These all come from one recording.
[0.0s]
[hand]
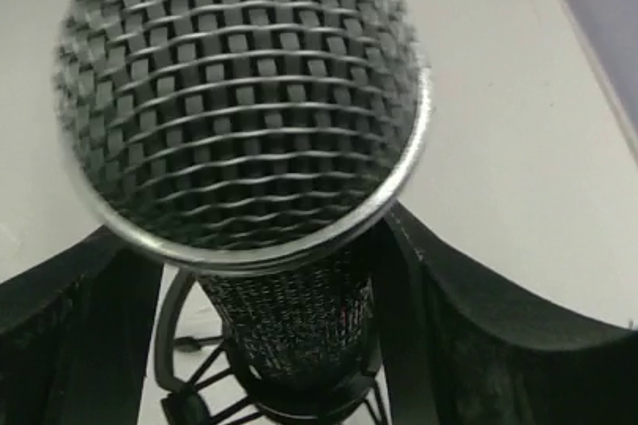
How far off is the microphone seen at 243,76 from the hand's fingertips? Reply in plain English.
Measured at the fingertips, my distance to the microphone seen at 243,76 is 62 millimeters.

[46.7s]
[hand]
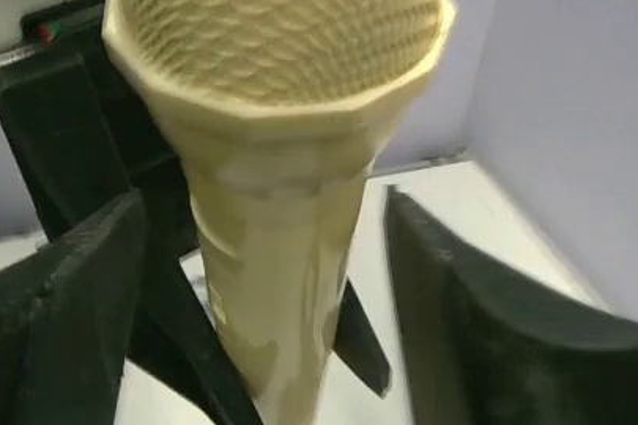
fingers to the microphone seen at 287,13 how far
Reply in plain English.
The microphone seen at 287,13 sits 75 millimeters from the gripper's fingertips.

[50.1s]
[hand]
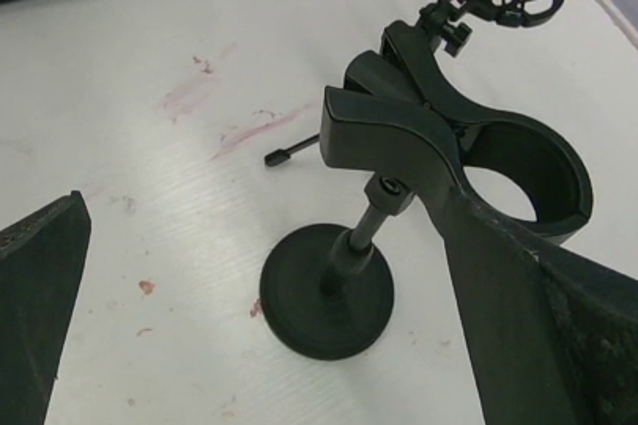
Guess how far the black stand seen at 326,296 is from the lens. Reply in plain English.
Measured from the camera, the black stand seen at 326,296 is 500 millimeters away.

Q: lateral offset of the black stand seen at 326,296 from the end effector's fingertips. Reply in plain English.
Centering the tool tip on the black stand seen at 326,296 calls for a sideways translation of 36 millimeters to the right.

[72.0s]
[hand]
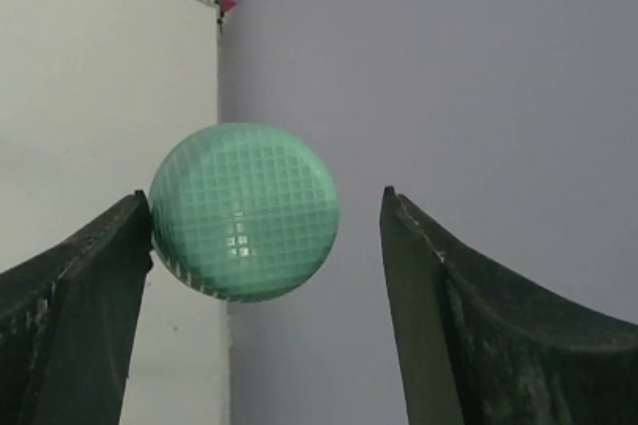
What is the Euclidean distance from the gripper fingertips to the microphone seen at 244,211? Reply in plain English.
Measured from the fingertips, the microphone seen at 244,211 is 19 millimeters away.

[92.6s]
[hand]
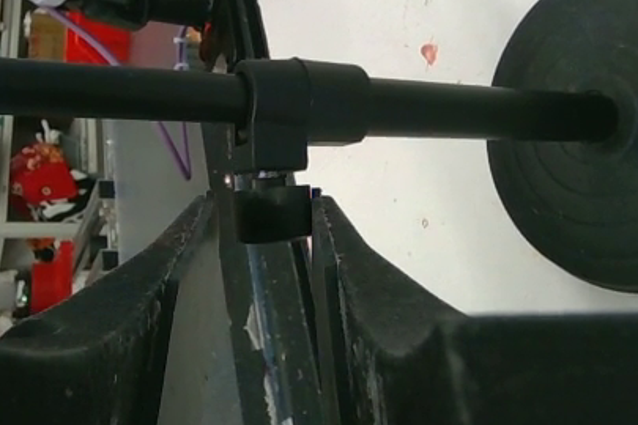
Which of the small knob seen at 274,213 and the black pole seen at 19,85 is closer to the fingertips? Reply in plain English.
Of the black pole seen at 19,85 and the small knob seen at 274,213, the one the claw is nearest to is the small knob.

